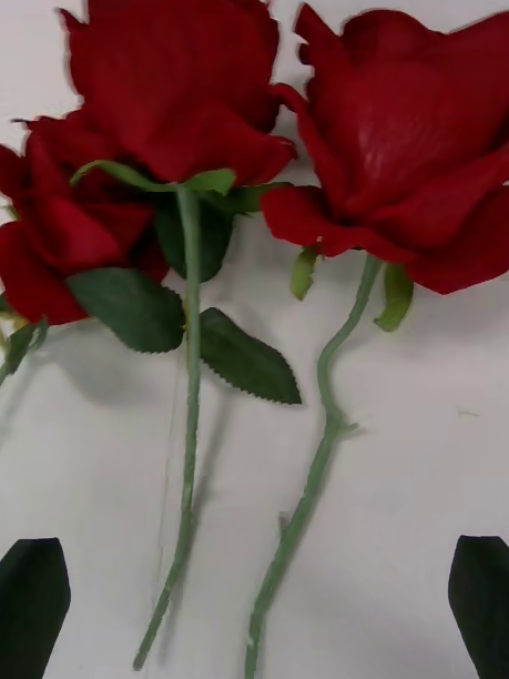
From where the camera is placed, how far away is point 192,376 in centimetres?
19.4

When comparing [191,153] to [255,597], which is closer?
[191,153]

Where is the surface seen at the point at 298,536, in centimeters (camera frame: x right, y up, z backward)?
(2.0, -9.0, -19.9)

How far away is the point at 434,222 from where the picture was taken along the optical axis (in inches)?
4.99

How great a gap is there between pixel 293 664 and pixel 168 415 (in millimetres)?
132

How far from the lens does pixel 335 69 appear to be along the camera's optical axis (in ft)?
0.385

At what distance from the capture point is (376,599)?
7.31 inches

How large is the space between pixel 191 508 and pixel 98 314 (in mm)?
109

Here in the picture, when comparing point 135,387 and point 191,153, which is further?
point 135,387

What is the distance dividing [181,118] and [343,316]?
0.322 feet

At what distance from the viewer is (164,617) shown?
238 mm

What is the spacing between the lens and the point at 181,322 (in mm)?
197

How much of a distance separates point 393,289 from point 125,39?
115 mm

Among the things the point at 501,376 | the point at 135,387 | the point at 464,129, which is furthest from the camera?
the point at 135,387

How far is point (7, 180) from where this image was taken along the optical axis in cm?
18.1

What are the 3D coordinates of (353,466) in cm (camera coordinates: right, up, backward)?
(4.2, -5.4, -18.6)

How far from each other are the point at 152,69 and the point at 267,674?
261mm

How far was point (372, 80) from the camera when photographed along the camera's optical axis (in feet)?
0.364

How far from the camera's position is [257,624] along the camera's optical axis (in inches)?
8.25

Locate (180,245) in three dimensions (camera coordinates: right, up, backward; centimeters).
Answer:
(-3.2, 4.0, -18.5)

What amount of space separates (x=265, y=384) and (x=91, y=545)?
159mm

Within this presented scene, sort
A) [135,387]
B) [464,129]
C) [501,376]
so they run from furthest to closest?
[135,387]
[501,376]
[464,129]

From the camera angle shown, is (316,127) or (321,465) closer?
(316,127)
